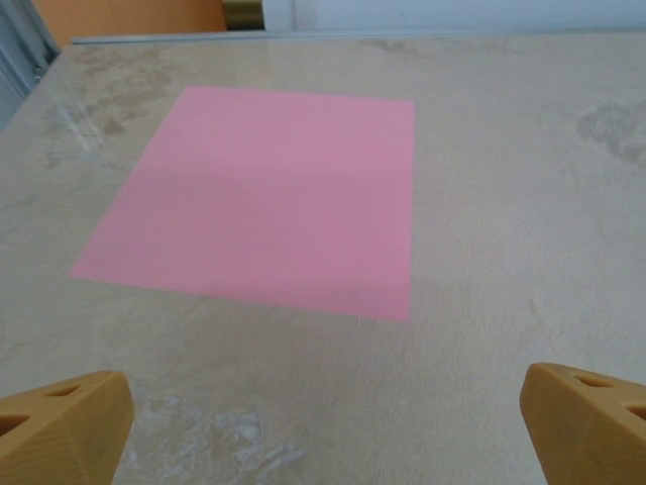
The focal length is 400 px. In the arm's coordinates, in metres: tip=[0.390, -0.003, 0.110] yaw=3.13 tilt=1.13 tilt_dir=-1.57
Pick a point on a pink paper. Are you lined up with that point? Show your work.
Pink paper: at (270, 197)
Going straight down, the gripper lands at: (325, 458)
Offset right in the image ≈ -0.036 m
Offset up in the image ≈ 0.152 m
Image right, in the arm's axes = (cos(yaw), sin(yaw)) = (cos(3.13), sin(3.13)) = (-1.000, 0.012)
Image up, in the arm's axes = (-sin(yaw), cos(yaw)) = (-0.012, -1.000)
Move = offset right · image right + offset up · image up = -0.036 · (-1.000, 0.012) + 0.152 · (-0.012, -1.000) = (0.034, -0.152) m
Target = tip + move = (0.390, -0.003) + (0.034, -0.152) = (0.424, -0.155) m
Distance to move = √(0.034² + (-0.152)²) = 0.156 m
Lined up (within 0.02 m)? 0.156 ≥ 0.02, so no
